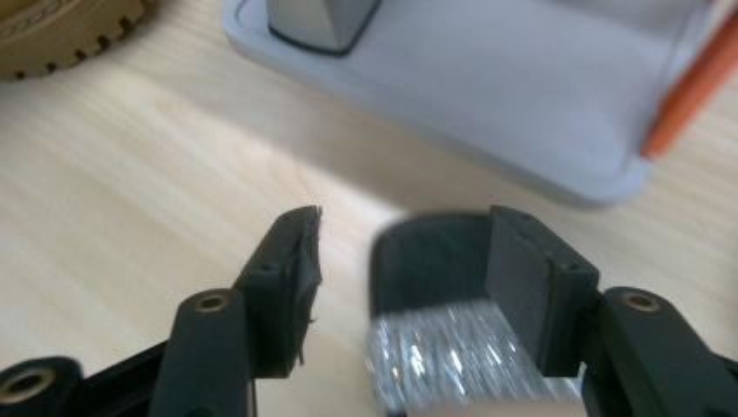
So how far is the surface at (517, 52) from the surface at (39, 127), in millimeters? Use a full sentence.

The 3D distance between the surface at (517, 52) and the surface at (39, 127) comes to 266 mm.

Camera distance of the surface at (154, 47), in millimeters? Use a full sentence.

Measured from the camera, the surface at (154, 47) is 225 mm away.

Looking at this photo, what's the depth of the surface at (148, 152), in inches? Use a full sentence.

The distance between the lens and the surface at (148, 152) is 7.9 in.

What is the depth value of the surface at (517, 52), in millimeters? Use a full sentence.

Along the camera's viewing axis, the surface at (517, 52) is 193 mm out.

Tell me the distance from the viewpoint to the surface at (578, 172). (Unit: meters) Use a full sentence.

The surface at (578, 172) lies at roughly 0.168 m from the camera.

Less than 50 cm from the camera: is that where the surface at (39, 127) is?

yes

